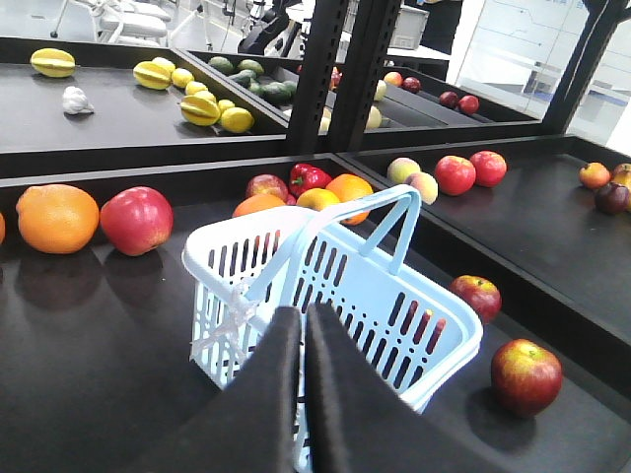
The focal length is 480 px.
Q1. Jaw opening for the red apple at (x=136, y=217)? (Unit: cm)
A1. 9.5 centimeters

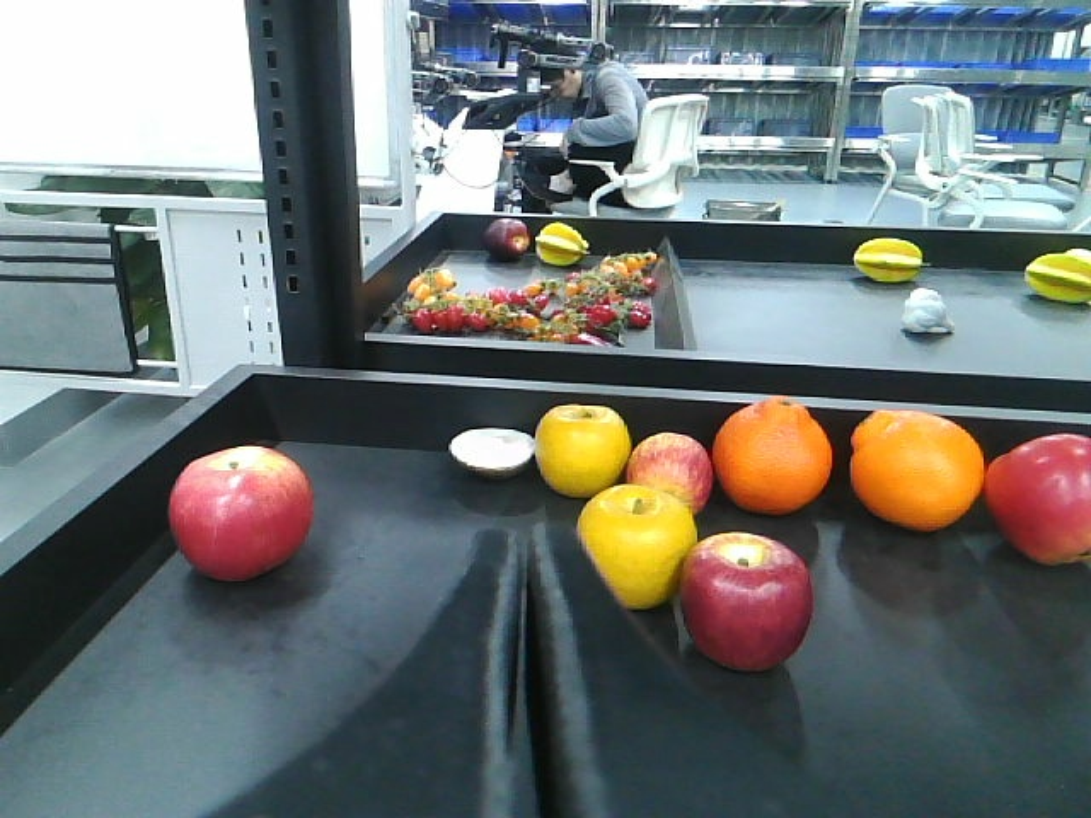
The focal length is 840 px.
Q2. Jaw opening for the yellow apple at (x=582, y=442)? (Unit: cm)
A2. 7.8 centimeters

